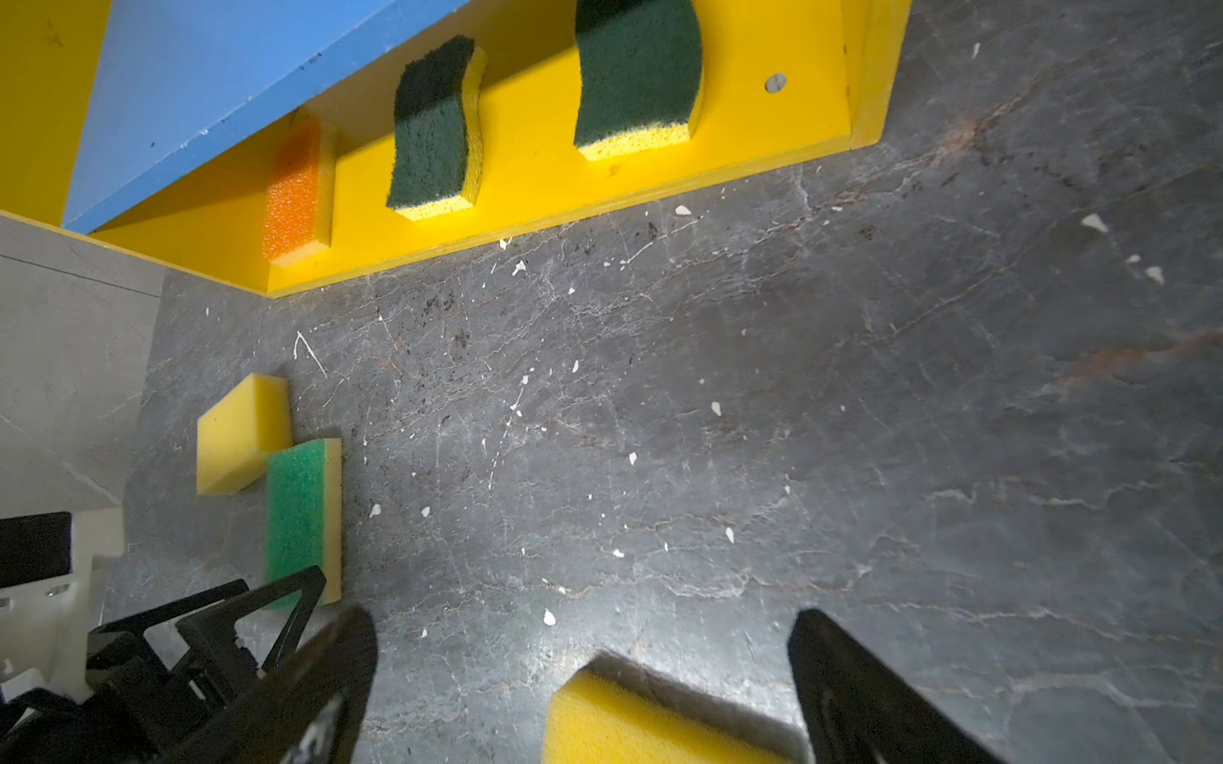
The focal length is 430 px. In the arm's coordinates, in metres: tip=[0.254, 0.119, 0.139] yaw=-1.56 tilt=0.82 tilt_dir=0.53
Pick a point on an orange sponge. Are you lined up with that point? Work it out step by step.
Orange sponge: at (295, 218)
Spot straight below the gripper: (706, 547)
Gap right in the image ≈ -0.328 m
Gap up in the image ≈ 0.243 m
Image right, in the arm's axes = (cos(yaw), sin(yaw)) = (cos(-1.56), sin(-1.56)) = (0.011, -1.000)
Image up, in the arm's axes = (-sin(yaw), cos(yaw)) = (1.000, 0.011)
Move = gap right * image right + gap up * image up = -0.328 * (0.011, -1.000) + 0.243 * (1.000, 0.011) = (0.239, 0.331) m
Target = tip + move = (0.254, 0.119) + (0.239, 0.331) = (0.493, 0.450) m
Distance to move = sqrt(0.239^2 + 0.331^2) = 0.408 m
Lined up (within 0.02 m)? 0.408 >= 0.02, so no
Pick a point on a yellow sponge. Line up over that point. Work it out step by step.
Yellow sponge: at (244, 428)
Spot straight below the gripper: (706, 547)
Gap right in the image ≈ -0.379 m
Gap up in the image ≈ 0.075 m
Image right, in the arm's axes = (cos(yaw), sin(yaw)) = (cos(-1.56), sin(-1.56)) = (0.011, -1.000)
Image up, in the arm's axes = (-sin(yaw), cos(yaw)) = (1.000, 0.011)
Move = gap right * image right + gap up * image up = -0.379 * (0.011, -1.000) + 0.075 * (1.000, 0.011) = (0.071, 0.380) m
Target = tip + move = (0.254, 0.119) + (0.071, 0.380) = (0.325, 0.499) m
Distance to move = sqrt(0.071^2 + 0.380^2) = 0.387 m
Lined up to begin with (within 0.02 m)? 0.387 >= 0.02, so no
